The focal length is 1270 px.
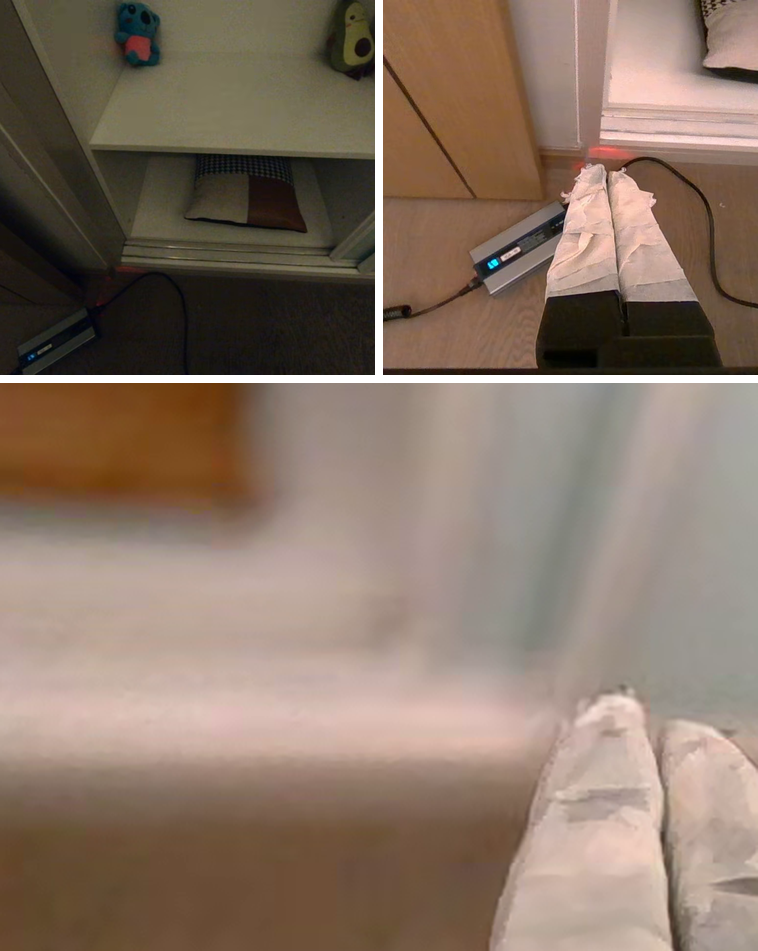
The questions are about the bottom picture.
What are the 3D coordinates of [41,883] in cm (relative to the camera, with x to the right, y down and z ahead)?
(-22.2, 14.7, 86.1)

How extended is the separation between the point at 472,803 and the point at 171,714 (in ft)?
0.680

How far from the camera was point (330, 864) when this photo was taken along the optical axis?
87.3 centimetres

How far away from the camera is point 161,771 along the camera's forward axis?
83.3cm

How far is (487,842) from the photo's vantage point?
34.80 inches

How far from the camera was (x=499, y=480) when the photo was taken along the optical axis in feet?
2.134

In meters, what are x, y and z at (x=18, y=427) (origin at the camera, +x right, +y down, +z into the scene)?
(-0.215, -0.142, 0.818)

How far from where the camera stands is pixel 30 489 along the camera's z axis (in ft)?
2.695

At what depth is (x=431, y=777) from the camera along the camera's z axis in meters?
0.837

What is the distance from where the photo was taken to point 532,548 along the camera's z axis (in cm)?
69.6

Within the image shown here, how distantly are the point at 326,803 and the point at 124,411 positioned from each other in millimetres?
277

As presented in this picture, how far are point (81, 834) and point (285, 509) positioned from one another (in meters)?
0.269

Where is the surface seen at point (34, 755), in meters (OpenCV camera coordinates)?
(-0.216, 0.059, 0.830)

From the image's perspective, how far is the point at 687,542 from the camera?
642 mm

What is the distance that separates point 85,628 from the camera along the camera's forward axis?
878 mm
